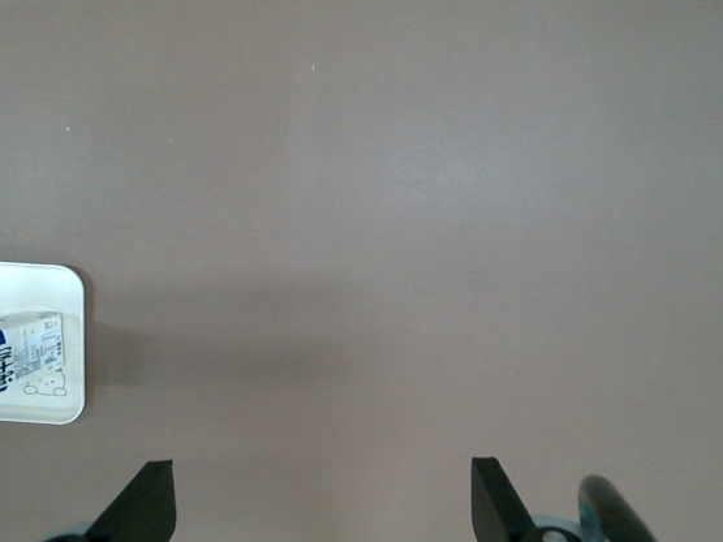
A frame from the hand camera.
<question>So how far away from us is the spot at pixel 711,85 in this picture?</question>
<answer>631 mm</answer>
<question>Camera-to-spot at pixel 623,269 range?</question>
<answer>658 mm</answer>
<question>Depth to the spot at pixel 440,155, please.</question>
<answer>644 mm</answer>
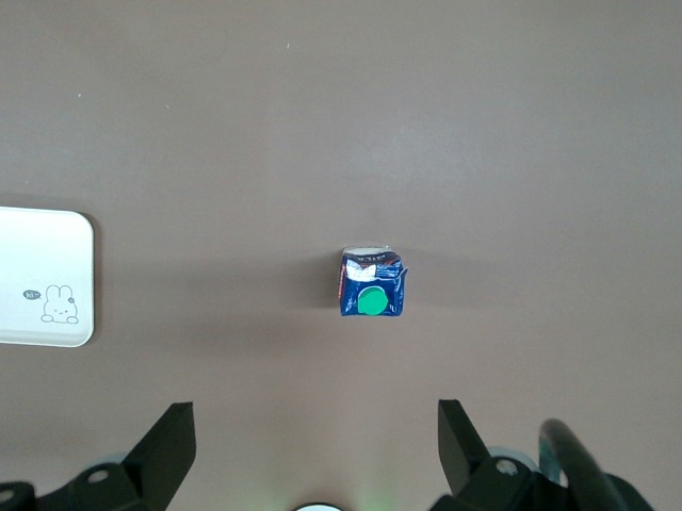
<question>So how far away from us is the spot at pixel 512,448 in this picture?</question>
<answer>700 mm</answer>
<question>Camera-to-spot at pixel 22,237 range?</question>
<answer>641 mm</answer>
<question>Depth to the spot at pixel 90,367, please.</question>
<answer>679 mm</answer>
